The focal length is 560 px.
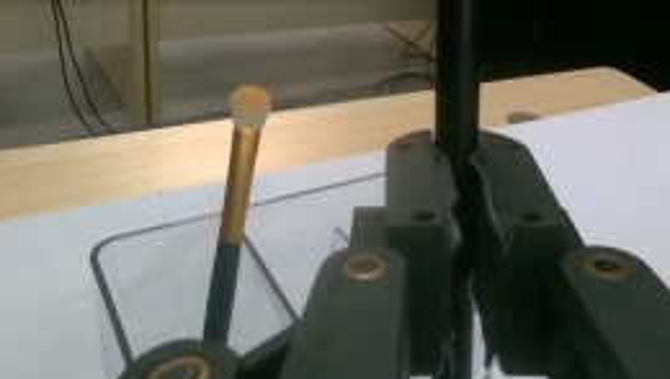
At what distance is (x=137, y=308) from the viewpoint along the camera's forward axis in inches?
7.14

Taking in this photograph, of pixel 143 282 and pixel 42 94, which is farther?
pixel 42 94

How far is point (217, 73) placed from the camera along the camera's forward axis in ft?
6.121

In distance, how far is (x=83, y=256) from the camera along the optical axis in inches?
11.72

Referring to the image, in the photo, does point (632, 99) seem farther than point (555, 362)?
Yes

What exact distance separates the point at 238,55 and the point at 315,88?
313mm

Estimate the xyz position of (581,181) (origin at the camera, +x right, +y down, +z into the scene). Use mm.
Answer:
(194, -6, 423)

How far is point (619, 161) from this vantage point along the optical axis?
0.460 m

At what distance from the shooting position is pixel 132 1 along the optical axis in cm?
136.8

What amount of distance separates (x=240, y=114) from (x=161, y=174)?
0.237 metres

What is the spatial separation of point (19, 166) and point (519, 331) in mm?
380

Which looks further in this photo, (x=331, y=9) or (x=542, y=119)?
(x=331, y=9)

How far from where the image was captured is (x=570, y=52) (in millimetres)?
1522

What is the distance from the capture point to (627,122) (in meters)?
0.524

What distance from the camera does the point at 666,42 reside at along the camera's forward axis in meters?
1.290

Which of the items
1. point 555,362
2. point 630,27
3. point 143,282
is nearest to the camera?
point 555,362

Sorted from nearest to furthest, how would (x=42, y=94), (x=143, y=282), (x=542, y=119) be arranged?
(x=143, y=282) < (x=542, y=119) < (x=42, y=94)

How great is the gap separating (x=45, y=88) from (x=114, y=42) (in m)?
0.351

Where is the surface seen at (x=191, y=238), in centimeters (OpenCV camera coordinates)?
(-4.4, 1.5, 18.3)

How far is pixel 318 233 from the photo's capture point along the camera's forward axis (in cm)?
21.6

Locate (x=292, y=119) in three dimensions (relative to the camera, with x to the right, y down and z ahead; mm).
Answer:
(-34, -59, 474)

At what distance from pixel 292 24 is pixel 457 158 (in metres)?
1.660

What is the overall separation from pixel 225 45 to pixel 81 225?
1.779m
